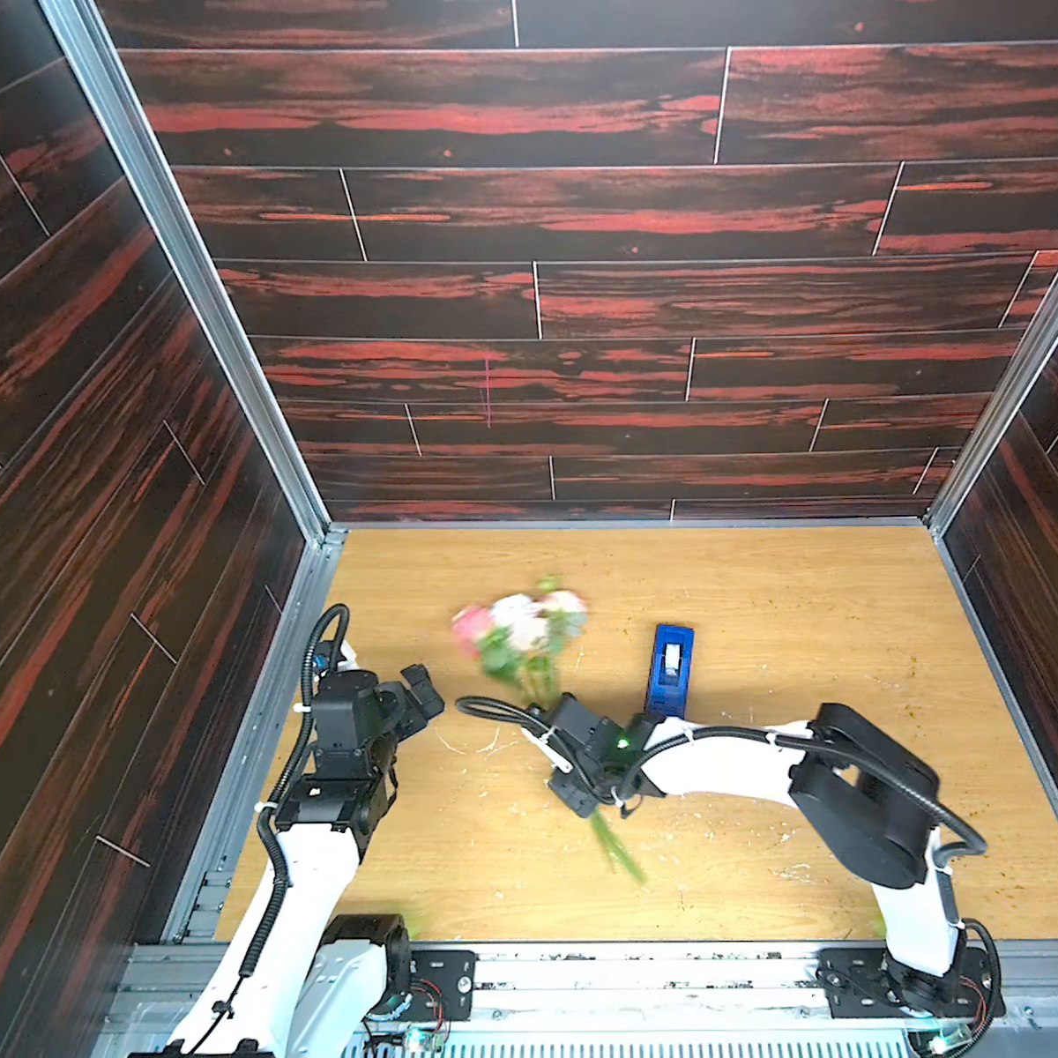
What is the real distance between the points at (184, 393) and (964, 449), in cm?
121.2
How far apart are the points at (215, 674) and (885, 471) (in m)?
1.139
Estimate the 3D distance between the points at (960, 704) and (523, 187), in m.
0.951
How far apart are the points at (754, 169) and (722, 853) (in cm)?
86.0
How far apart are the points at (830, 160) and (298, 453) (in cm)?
91.5
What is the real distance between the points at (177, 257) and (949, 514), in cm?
129.2
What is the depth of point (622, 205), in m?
0.803
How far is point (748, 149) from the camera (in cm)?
75.4
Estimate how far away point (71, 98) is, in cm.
70.4
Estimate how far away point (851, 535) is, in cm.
121.6
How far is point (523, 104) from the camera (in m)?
0.727
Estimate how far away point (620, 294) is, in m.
0.892
